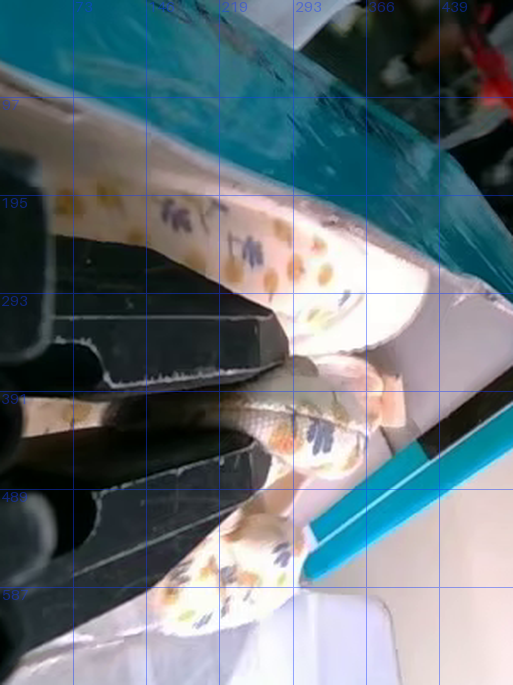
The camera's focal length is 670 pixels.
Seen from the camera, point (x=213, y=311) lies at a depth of three inches.
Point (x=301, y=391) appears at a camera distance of four inches.
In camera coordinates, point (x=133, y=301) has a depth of three inches.
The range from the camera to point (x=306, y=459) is four inches.
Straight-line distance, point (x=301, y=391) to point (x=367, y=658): nine inches.
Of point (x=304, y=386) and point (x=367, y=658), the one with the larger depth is point (x=367, y=658).
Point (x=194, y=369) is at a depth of three inches.
